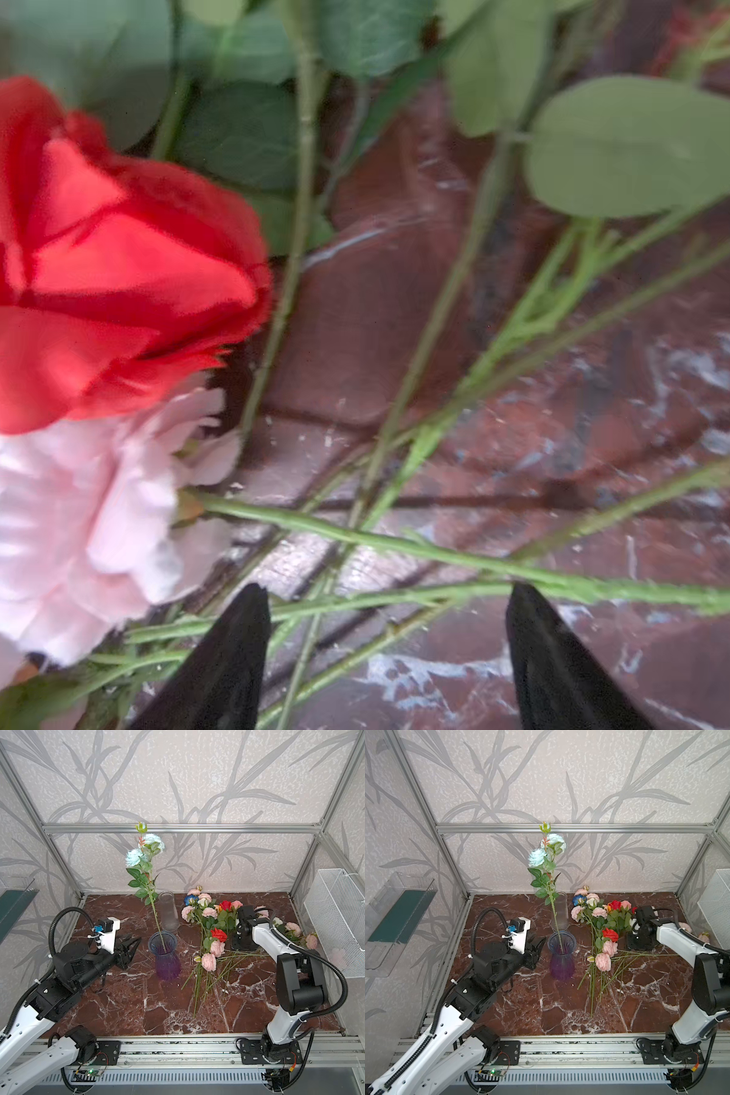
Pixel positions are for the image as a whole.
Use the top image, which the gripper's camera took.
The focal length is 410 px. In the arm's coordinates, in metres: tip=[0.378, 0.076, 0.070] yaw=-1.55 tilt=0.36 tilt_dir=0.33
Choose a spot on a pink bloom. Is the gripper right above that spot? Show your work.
Pink bloom: at (67, 518)
Going straight down, the gripper lands at: (397, 490)
Error right in the image ≈ -0.078 m
Error up in the image ≈ 0.015 m (measured parallel to the ground, though from here the point appears below the landing spot)
Image right, in the arm's axes = (cos(yaw), sin(yaw)) = (cos(-1.55), sin(-1.55)) = (0.021, -1.000)
Image up, in the arm's axes = (-sin(yaw), cos(yaw)) = (1.000, 0.021)
Move = error right × image right + error up × image up = -0.078 × (0.021, -1.000) + 0.015 × (1.000, 0.021) = (0.013, 0.078) m
Goal = tip + move = (0.378, 0.076) + (0.013, 0.078) = (0.391, 0.154) m
Length of the move = √(0.013² + 0.078²) = 0.079 m
Lined up (within 0.02 m)? 0.079 ≥ 0.02, so no
